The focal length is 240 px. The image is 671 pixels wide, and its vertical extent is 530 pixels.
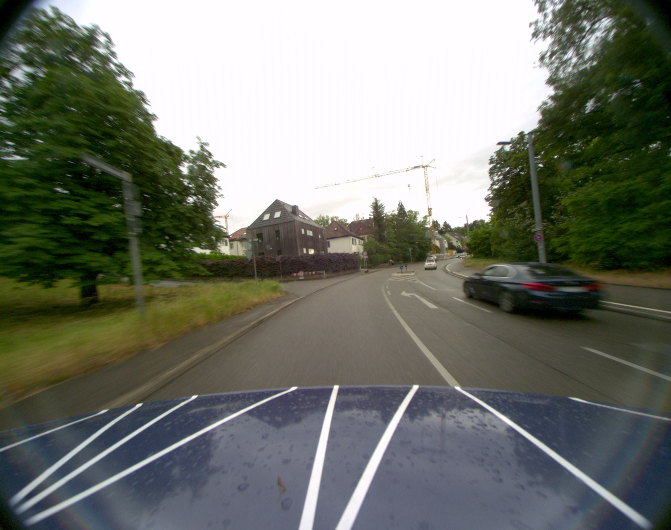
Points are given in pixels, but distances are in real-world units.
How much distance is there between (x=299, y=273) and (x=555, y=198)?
28.0m

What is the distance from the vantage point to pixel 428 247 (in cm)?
6787

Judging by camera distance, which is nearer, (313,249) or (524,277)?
(524,277)

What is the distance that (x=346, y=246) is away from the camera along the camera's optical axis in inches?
1927

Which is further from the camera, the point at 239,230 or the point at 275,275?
the point at 239,230

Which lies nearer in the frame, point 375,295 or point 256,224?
point 375,295

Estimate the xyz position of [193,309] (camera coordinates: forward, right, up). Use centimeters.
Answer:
(668, -406, -119)

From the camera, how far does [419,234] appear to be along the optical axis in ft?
204

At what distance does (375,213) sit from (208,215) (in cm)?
4915

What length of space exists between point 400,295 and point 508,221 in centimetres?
1861

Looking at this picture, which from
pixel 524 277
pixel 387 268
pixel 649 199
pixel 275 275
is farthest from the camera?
pixel 387 268

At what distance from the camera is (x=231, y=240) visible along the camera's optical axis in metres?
56.0

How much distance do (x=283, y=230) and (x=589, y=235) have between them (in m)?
29.6

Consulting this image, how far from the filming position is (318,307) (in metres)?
9.41

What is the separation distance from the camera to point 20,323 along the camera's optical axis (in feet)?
29.0

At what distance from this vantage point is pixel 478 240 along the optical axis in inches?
1471

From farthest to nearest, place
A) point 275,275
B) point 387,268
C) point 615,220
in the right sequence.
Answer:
point 387,268
point 275,275
point 615,220

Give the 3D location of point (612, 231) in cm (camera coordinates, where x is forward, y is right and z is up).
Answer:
(1277, 1496, 194)

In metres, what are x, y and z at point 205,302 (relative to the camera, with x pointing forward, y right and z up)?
(6.73, -3.75, -0.99)

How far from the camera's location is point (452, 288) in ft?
44.8

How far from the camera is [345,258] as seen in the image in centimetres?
3154

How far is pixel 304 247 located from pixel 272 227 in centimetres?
549

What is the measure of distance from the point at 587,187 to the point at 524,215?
2067cm
